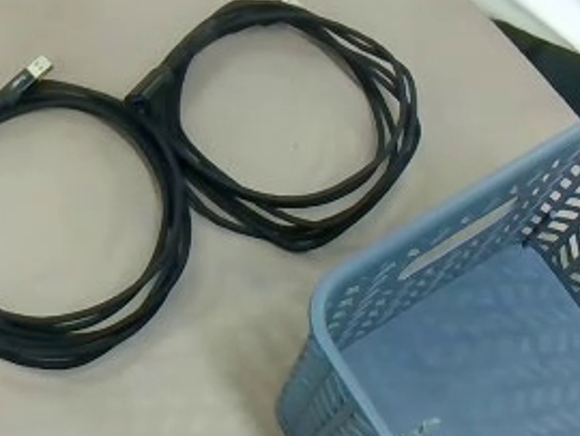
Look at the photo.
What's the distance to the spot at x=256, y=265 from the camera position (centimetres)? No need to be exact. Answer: About 44 centimetres from the camera.
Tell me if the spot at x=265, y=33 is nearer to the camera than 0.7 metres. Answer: Yes
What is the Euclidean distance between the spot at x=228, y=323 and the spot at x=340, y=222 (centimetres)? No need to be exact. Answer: Somewhere around 9 centimetres.
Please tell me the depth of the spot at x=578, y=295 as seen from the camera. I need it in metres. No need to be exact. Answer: About 0.46 metres from the camera.
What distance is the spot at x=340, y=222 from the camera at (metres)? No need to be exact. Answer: 0.45 metres from the camera.
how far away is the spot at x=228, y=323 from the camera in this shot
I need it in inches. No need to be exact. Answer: About 16 inches.
